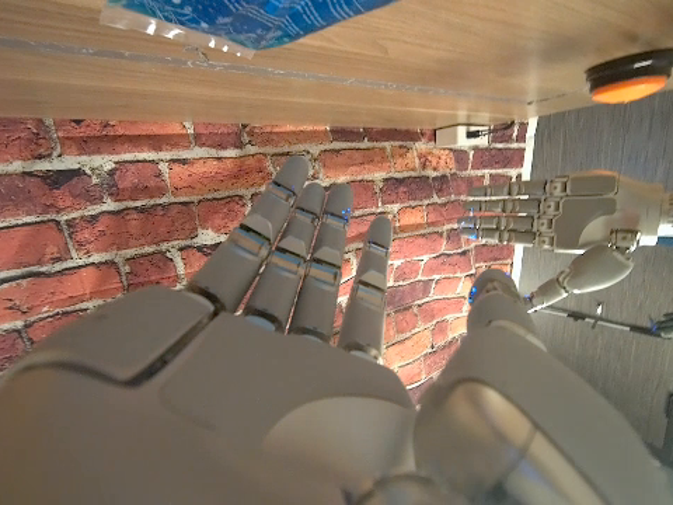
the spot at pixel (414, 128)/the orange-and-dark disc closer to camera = orange-and-dark disc
